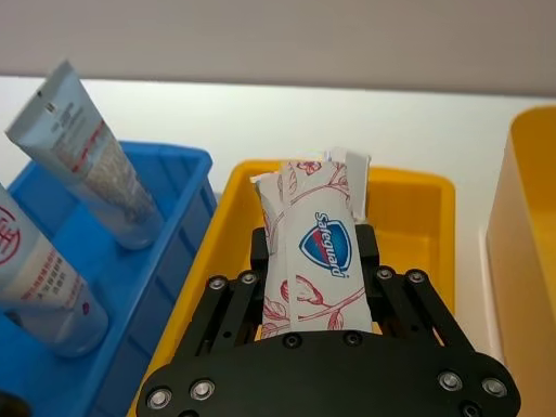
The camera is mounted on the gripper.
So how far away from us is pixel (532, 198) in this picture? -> I'd estimate 36.0 centimeters.
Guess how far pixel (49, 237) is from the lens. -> Close to 43.4 centimeters.
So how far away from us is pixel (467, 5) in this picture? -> 43.0 centimeters from the camera.
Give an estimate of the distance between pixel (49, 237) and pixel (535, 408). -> It comes to 43.2 centimeters.
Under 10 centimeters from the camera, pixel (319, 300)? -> no
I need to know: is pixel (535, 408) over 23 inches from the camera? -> no
